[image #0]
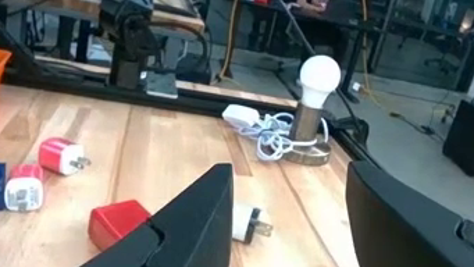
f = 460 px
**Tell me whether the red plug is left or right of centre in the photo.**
left

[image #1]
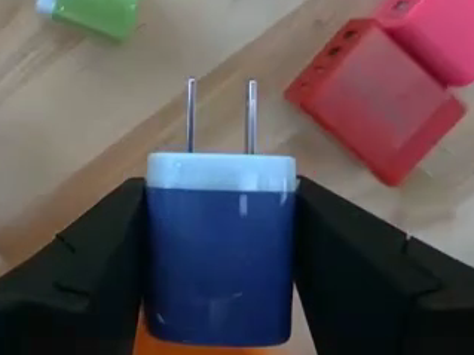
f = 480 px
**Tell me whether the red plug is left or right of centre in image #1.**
right

